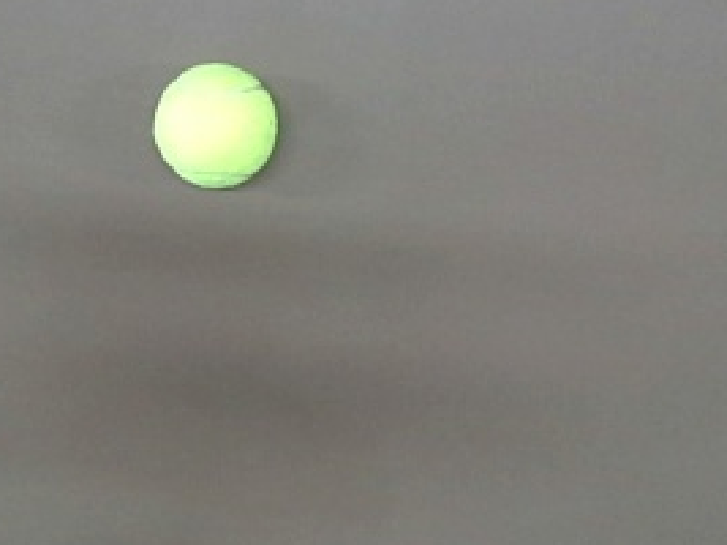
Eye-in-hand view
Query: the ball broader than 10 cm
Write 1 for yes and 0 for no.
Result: 0
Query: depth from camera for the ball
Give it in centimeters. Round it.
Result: 55 cm
